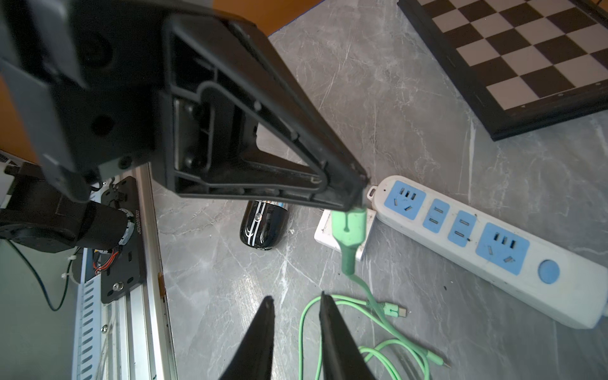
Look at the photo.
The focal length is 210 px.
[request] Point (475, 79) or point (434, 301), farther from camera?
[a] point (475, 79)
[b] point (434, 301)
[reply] a
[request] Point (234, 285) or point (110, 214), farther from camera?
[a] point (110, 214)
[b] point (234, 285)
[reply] a
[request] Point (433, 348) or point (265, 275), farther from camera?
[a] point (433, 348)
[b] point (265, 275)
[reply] b
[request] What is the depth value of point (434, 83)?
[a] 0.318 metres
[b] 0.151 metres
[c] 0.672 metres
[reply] a
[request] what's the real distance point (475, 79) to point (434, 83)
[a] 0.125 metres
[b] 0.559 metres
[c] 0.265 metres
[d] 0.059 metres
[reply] d
